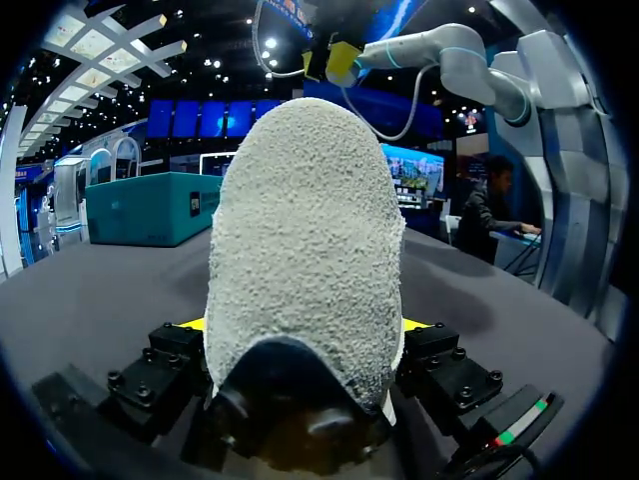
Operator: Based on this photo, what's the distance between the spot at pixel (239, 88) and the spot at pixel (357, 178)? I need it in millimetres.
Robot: 5859 mm
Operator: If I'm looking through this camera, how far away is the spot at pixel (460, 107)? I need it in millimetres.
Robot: 3253 mm
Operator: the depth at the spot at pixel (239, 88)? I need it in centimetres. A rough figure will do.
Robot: 411 cm
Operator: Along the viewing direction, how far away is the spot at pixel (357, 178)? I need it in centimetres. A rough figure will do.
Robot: 7 cm
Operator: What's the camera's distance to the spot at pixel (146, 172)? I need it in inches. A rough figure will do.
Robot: 161 in
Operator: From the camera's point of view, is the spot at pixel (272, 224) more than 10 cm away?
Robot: no
